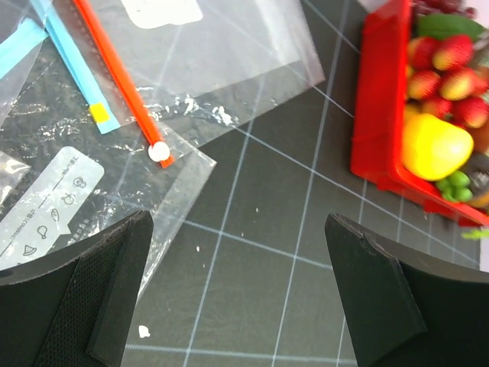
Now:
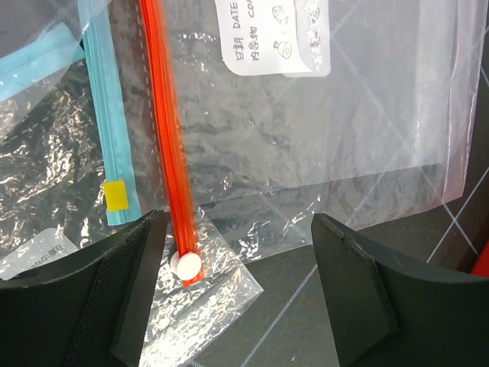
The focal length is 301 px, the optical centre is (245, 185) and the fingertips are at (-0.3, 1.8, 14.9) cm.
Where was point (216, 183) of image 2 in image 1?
[158, 97]
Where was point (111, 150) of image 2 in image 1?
[85, 87]
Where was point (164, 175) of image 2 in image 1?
[124, 98]
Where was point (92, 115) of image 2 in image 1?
[65, 69]
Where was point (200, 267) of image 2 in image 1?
[169, 153]
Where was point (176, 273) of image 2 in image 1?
[153, 159]
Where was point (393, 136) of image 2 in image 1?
[260, 48]
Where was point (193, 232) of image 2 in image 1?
[156, 131]
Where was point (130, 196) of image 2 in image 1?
[107, 112]
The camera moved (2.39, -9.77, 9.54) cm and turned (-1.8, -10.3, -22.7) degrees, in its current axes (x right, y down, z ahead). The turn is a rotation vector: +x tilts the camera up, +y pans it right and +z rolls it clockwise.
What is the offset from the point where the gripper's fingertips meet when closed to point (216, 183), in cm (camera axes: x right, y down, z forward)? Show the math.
Match in image 1: (158, 97)
Lens distortion: small
Without the rotation = (158, 97) rotated by (1.8, 10.3, 22.7) degrees = (254, 73)
Shift in y = 73 − 183 = -110 px
Pixels from centre = 73 − 185 = -112 px
Depth = (focal length × move down − pixels from centre × move ahead) ÷ shift = (301 × (-9.77) − (-112) × 9.54) ÷ (-110) = (-2940.77 − (-1068.48)) ÷ (-110) = -1872.29 ÷ (-110) = 17.0 cm
Right of the camera = (x − centre x) × depth ÷ focal length = (216 − 245) × 17.0 ÷ 301 = -1.6 cm
Down from the camera = (y − centre y) × depth ÷ focal length = (183 − 185) × 17.0 ÷ 301 = -0.1 cm
From the fingertips = (right, down, depth) − fingertips = (-1.6, -0.1, 17.0) − (-0.3, 1.8, 14.9) = (-1.3, -1.9, 2.1) cm
Between the fingers? no
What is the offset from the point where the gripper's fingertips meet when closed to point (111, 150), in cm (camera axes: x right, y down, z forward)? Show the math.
Match in image 1: (85, 87)
Lens distortion: small
Without the rotation = (85, 87) rotated by (1.8, 10.3, 22.7) degrees = (194, 42)
Shift in y = 42 − 150 = -108 px
Pixels from centre = 42 − 185 = -143 px
Depth = (focal length × move down − pixels from centre × move ahead) ÷ shift = (301 × (-9.77) − (-143) × 9.54) ÷ (-108) = (-2940.77 − (-1364.22)) ÷ (-108) = -1576.55 ÷ (-108) = 14.6 cm
Right of the camera = (x − centre x) × depth ÷ focal length = (111 − 245) × 14.6 ÷ 301 = -6.5 cm
Down from the camera = (y − centre y) × depth ÷ focal length = (150 − 185) × 14.6 ÷ 301 = -1.7 cm
From the fingertips = (right, down, depth) − fingertips = (-6.5, -1.7, 14.6) − (-0.3, 1.8, 14.9) = (-6.2, -3.5, -0.3) cm
Between the fingers? no
